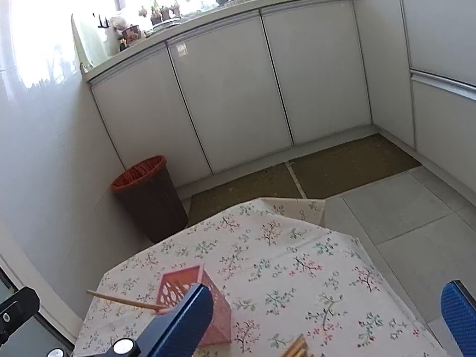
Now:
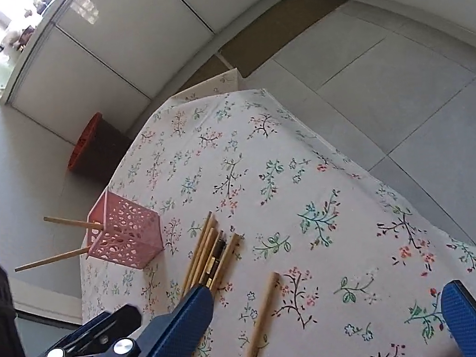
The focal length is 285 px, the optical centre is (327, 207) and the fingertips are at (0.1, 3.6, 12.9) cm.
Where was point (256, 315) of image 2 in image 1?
out of view
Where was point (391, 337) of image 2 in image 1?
out of view
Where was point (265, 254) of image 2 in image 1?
out of view
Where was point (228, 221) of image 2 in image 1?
[320, 348]
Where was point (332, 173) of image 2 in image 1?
[423, 340]
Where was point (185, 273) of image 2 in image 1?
out of view
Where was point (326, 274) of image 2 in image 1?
out of view
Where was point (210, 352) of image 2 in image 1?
out of view
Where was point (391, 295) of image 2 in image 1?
out of view
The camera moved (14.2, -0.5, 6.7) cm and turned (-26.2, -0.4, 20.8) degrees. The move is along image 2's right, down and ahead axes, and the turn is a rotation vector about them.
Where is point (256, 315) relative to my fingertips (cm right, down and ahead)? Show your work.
In image 1: out of view, so can't triangulate
Estimated depth: about 25.4 cm
Right of the camera: about -6.9 cm
Down from the camera: about 10.5 cm
From the fingertips = (right, down, depth) - fingertips = (-6.9, 10.5, 25.4) - (0.1, 3.6, 12.9) = (-7.0, 6.9, 12.5) cm
If I closed now, would that point be between the fingertips? no
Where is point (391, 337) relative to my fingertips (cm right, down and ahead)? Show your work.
In image 1: out of view, so can't triangulate
Estimated depth: about 20.0 cm
Right of the camera: about 5.0 cm
Down from the camera: about 10.1 cm
From the fingertips = (right, down, depth) - fingertips = (5.0, 10.1, 20.0) - (0.1, 3.6, 12.9) = (4.9, 6.5, 7.1) cm
If I closed now, would that point be between the fingertips? no
